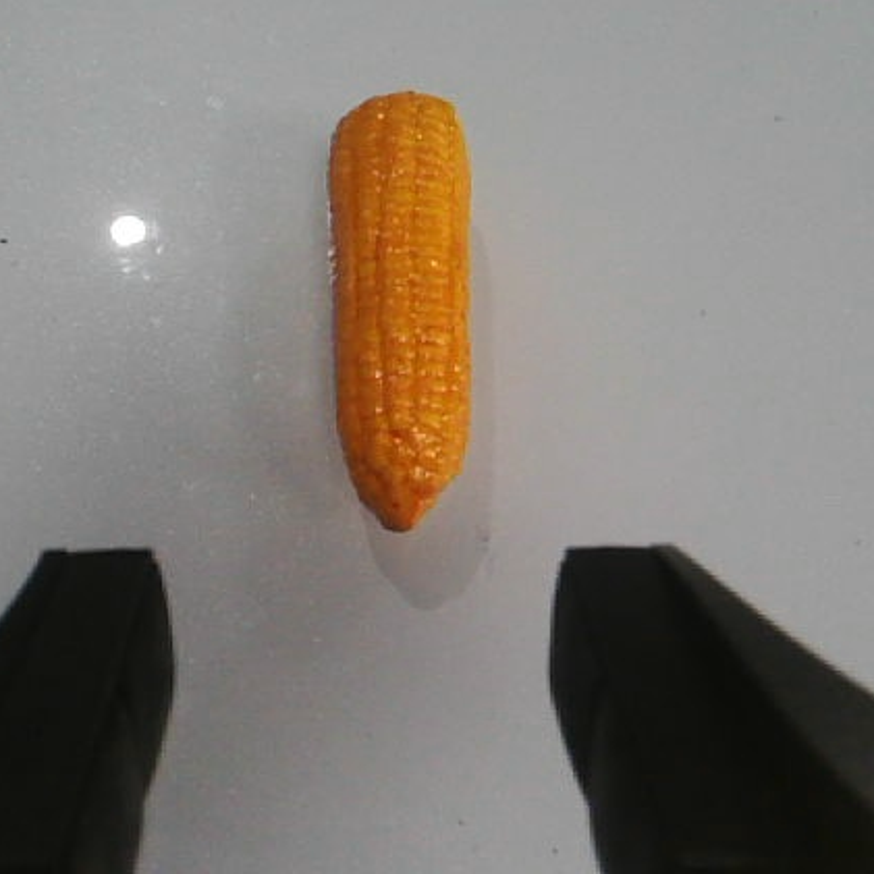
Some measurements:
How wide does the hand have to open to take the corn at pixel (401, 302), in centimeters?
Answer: Somewhere near 3.9 centimeters.
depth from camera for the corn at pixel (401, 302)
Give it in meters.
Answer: Depth: 0.287 meters.
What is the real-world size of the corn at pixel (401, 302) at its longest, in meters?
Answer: Somewhere around 0.131 meters.
